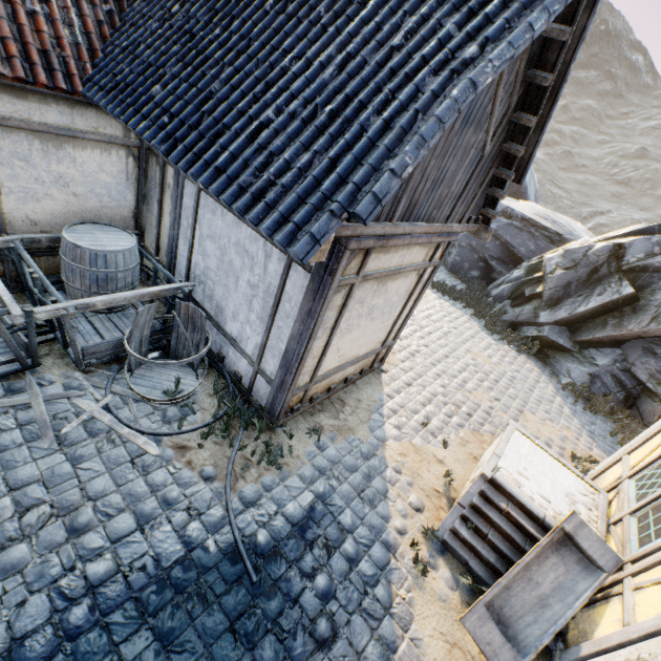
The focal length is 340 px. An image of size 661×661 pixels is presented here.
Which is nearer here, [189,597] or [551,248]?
[189,597]

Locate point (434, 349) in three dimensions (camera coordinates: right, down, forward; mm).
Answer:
(2619, 484, 8420)

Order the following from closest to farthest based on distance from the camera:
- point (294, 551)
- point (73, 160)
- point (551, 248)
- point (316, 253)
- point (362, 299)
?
point (316, 253)
point (294, 551)
point (362, 299)
point (73, 160)
point (551, 248)

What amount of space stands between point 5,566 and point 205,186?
3684 mm

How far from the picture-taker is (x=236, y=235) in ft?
14.6

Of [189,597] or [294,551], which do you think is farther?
[294,551]

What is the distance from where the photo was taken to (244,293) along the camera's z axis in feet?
15.1

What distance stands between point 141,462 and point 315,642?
2.59 meters

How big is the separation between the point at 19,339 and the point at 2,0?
153 inches

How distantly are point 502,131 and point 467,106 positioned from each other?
4.39 ft

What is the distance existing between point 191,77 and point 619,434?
439 inches

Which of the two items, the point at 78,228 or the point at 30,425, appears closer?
the point at 30,425

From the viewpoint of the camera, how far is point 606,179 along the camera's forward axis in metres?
47.5

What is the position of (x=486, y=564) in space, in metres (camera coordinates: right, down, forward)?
(1.95, 2.93, 4.19)

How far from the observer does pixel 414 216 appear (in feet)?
13.6

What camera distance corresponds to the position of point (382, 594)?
3.65 m

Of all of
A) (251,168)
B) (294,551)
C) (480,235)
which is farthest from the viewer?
(480,235)

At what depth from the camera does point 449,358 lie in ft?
27.4

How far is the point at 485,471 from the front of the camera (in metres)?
4.56

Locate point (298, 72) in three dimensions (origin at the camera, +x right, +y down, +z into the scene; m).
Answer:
(-0.31, -2.50, 3.26)

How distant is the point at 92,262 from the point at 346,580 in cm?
525

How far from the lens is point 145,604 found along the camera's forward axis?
2.94 meters

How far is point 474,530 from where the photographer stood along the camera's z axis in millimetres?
4368
